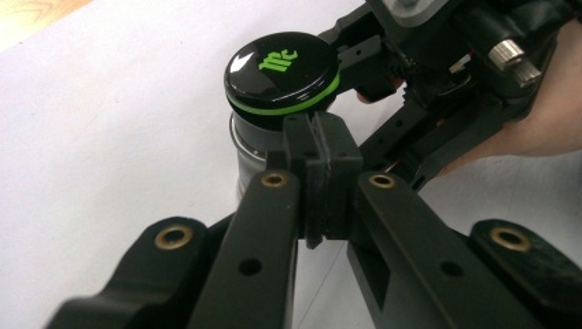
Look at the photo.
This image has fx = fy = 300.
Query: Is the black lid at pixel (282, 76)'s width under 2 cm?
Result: No
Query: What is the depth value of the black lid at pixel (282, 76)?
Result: Approximately 10.1 cm
